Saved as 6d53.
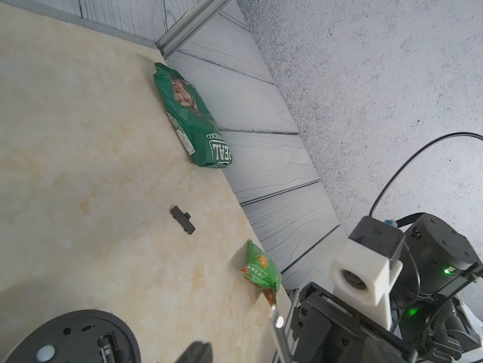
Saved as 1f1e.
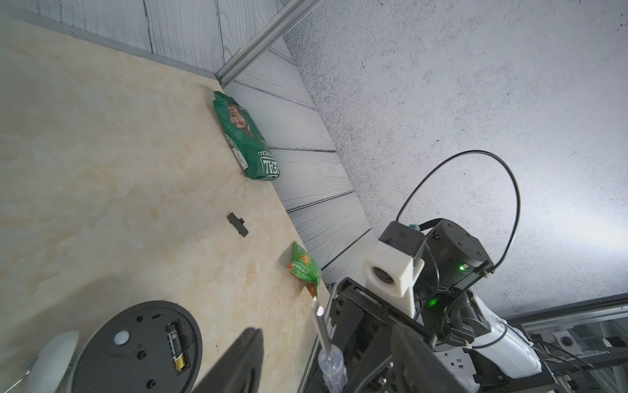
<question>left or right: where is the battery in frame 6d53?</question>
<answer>Left</answer>
